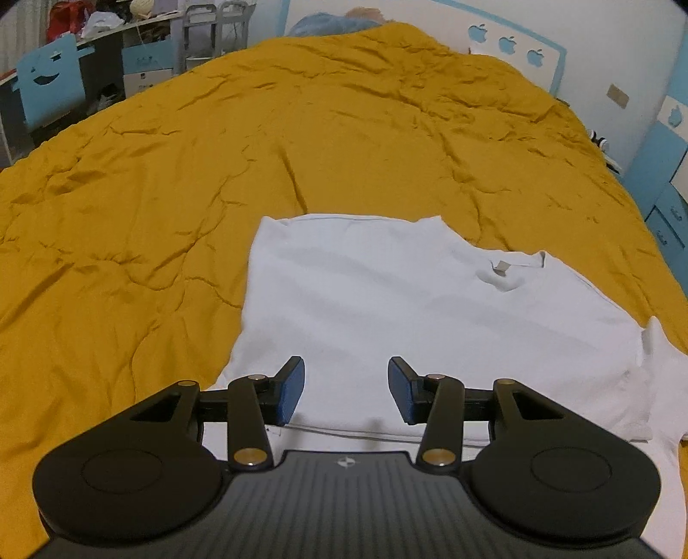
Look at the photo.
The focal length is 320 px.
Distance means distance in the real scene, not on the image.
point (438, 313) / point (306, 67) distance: 94 centimetres.
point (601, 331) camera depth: 29 centimetres.
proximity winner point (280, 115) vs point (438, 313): Point (438, 313).
